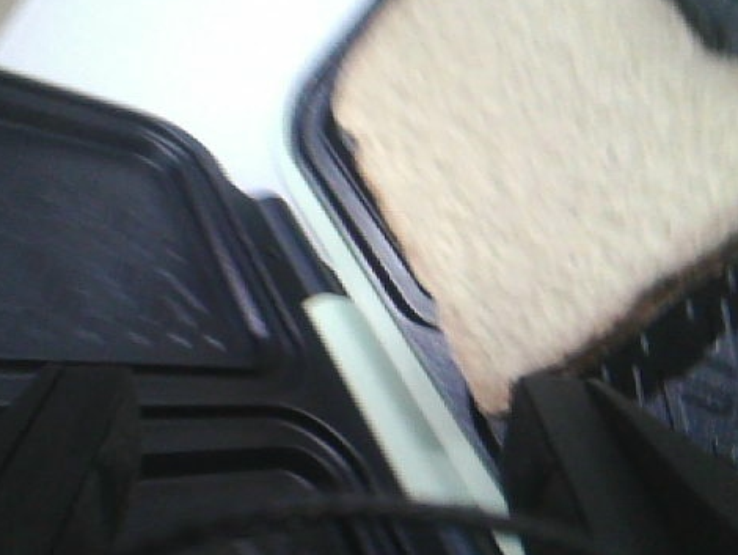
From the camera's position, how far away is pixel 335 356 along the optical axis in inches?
9.43

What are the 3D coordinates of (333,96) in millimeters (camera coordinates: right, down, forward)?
(-13, -66, 279)

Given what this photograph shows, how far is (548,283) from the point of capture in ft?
0.67

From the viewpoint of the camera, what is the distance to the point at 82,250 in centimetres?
21.1

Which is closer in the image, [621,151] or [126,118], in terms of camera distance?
[621,151]

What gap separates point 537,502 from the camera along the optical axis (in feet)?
0.33

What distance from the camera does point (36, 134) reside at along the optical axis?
23.5cm

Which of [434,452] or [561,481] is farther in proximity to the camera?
[434,452]

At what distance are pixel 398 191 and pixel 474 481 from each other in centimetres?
9.0

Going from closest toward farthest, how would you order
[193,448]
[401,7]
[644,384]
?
[193,448] → [644,384] → [401,7]

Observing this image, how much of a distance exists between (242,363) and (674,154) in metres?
0.13

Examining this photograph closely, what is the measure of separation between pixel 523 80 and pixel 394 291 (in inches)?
3.04

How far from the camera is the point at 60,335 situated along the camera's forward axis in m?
0.18

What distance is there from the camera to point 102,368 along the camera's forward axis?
0.341 feet

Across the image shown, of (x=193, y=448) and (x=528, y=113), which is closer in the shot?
(x=193, y=448)

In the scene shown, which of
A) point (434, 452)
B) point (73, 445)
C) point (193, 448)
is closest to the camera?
point (73, 445)

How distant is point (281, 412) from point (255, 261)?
61 millimetres

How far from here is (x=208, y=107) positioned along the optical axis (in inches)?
16.39

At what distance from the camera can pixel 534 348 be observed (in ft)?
0.66

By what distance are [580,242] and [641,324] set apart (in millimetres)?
27

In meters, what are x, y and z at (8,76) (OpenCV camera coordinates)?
(-0.114, -0.064, 0.237)

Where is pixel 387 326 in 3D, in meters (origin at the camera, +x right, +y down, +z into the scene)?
(0.006, 0.016, 0.253)

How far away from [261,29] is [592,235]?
261 mm
